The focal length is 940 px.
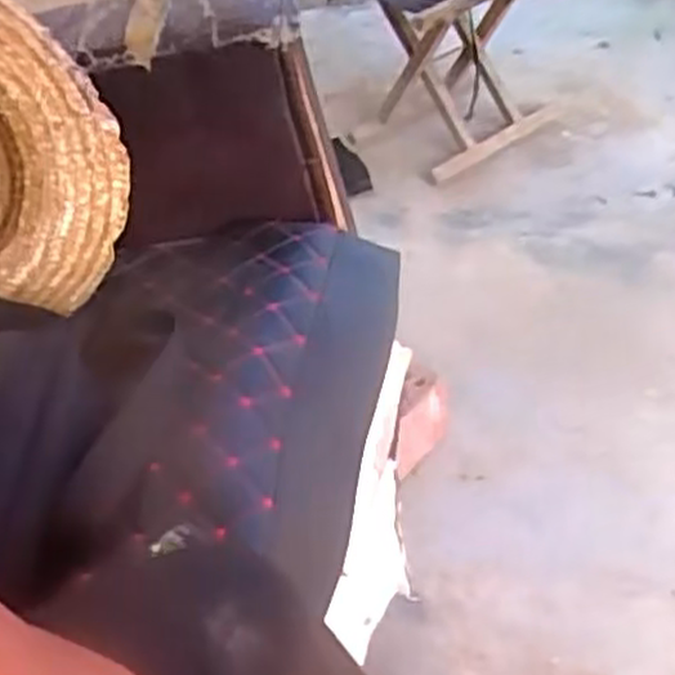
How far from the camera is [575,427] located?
114.2cm

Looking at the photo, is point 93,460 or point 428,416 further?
point 428,416

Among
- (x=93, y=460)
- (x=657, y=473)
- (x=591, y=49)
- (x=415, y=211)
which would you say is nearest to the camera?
(x=93, y=460)

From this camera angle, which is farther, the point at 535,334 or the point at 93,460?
the point at 535,334

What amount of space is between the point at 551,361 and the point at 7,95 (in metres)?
0.737

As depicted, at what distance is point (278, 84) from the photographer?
0.905 m

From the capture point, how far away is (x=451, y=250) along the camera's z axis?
148.3cm

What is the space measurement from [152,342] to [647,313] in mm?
721

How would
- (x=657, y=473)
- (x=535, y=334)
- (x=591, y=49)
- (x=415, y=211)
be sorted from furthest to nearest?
(x=591, y=49) → (x=415, y=211) → (x=535, y=334) → (x=657, y=473)

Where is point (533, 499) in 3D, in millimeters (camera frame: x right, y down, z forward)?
(227, 187, 1076)

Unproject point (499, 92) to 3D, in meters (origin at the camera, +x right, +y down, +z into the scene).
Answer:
(0.290, -0.439, 1.687)

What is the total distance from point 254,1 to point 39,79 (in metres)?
0.217

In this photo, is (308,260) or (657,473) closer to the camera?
(308,260)

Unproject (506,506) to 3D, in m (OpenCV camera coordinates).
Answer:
(0.196, 0.196, 1.076)

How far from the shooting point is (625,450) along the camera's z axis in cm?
110.2

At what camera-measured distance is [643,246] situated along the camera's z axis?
1392 mm

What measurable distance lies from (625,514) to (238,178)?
0.553 meters

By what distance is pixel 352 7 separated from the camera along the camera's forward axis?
7.254 feet

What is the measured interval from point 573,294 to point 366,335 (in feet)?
1.919

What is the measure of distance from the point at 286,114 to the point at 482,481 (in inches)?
19.10

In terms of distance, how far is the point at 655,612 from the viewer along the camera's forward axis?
3.061 feet

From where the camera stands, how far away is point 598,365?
1.210 meters

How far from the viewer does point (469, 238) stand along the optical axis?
1.508m
